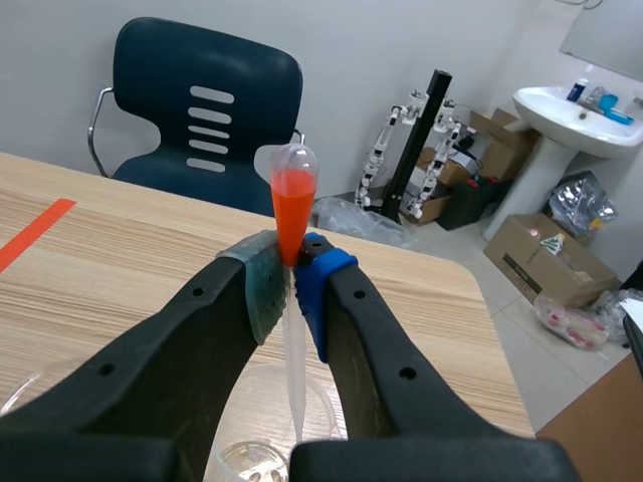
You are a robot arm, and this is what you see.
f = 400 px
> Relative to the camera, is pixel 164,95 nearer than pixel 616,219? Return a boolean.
True
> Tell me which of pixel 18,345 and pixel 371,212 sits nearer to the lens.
pixel 18,345
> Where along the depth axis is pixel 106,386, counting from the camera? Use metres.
0.052
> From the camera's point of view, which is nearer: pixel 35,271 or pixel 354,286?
pixel 354,286
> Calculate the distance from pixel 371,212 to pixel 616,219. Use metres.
1.158
